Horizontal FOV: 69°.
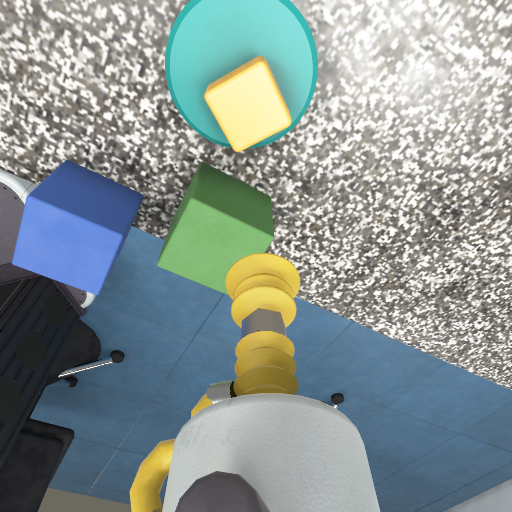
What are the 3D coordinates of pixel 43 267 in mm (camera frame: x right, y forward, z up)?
(-218, 383, -12)

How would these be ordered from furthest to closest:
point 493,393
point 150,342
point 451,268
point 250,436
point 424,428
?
point 424,428 > point 493,393 > point 150,342 > point 451,268 > point 250,436

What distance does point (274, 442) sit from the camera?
0.200ft

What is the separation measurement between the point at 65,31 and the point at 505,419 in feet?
9.131

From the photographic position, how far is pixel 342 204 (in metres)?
0.443

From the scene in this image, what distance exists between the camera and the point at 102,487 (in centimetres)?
273.4

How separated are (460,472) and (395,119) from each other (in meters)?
3.077

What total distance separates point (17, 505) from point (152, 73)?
52.92 inches

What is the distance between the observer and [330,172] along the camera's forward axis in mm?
419

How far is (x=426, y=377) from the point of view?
1986 millimetres

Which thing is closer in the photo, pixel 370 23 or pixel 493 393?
pixel 370 23

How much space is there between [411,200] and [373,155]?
0.078 m

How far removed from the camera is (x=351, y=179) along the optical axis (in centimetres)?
42.4

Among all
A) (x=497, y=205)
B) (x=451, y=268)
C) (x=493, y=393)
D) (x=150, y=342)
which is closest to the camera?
(x=497, y=205)

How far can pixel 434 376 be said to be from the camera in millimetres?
1982

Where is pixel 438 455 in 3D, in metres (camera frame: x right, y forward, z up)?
(1.215, 2.481, -1.328)

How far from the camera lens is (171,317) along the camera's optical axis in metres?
1.714

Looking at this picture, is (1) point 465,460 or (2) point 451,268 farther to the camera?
(1) point 465,460

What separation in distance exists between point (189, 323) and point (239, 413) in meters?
1.723

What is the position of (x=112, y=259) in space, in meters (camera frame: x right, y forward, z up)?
(-0.146, 0.378, -0.004)

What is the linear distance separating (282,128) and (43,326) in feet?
3.698

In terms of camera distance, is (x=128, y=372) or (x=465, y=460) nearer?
(x=128, y=372)

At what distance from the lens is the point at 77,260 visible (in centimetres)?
37.8
